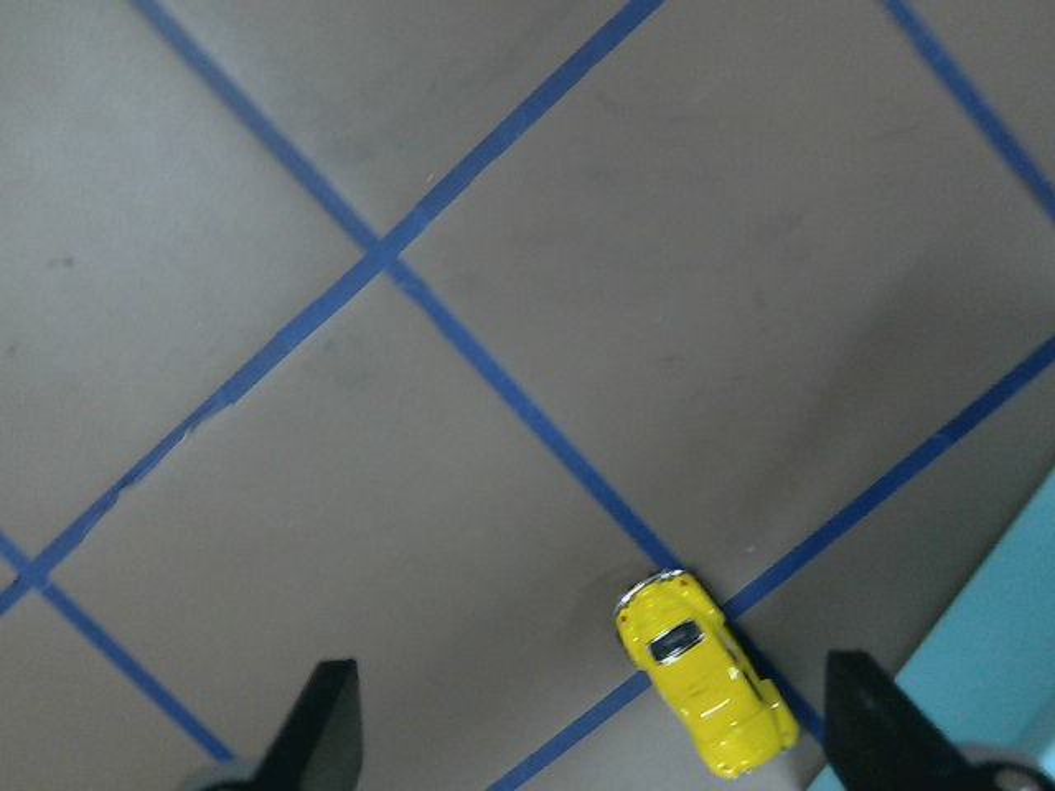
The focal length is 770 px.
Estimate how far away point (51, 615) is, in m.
0.389
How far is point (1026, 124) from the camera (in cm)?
33.8
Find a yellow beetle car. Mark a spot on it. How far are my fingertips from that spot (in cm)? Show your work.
Where the fingertips would meet: pixel (587, 673), depth ≈ 16.0 cm
Yellow beetle car: pixel (676, 635), depth ≈ 35.6 cm
Forward = object depth − fingertip depth = 35.6 − 16.0 = 19.6 cm
Right of the fingertips ≈ 5.6 cm
Down from the fingertips ≈ 5.3 cm
Distance = √(forward² + right² + down²) = √(19.6² + 5.6² + 5.3²) = 21.1 cm
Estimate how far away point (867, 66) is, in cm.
33.5
